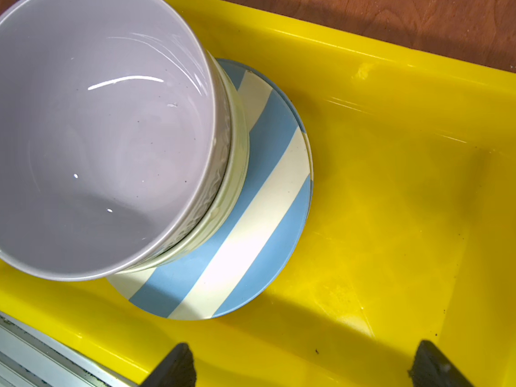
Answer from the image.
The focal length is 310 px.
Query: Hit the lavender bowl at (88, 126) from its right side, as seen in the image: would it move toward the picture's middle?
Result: no
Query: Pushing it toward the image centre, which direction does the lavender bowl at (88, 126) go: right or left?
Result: right
